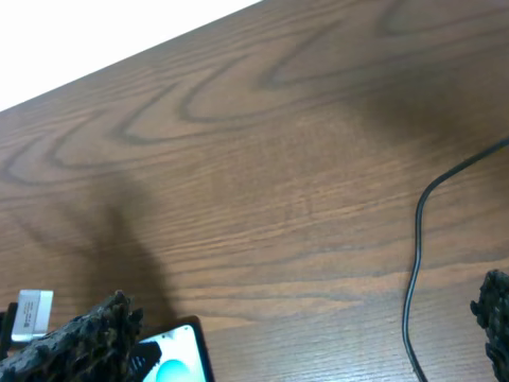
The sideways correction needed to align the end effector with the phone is 124 mm left.
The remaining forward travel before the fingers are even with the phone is 169 mm.
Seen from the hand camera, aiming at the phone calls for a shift down.
